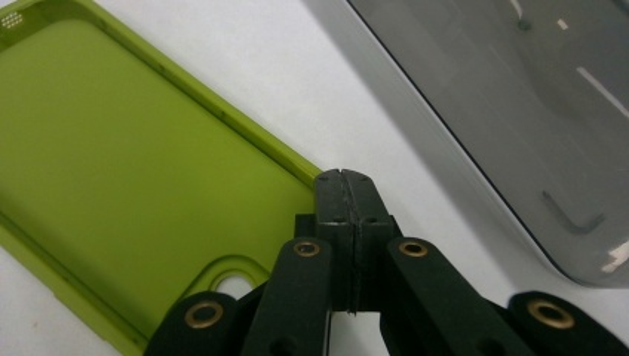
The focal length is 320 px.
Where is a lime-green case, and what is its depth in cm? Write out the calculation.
Location: (156, 190)
Opposite edges: (37, 274), (186, 73)
Apparent size = sqrt((186 - 37)**2 + (274 - 73)**2) = 250 px
Real size ~ 7.8 cm
Depth = focal length * real size / apparent size = 320 * 7.8 / 250 = 10.0 cm
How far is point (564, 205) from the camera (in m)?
0.130
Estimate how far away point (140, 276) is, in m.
0.098
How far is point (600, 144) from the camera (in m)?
0.148
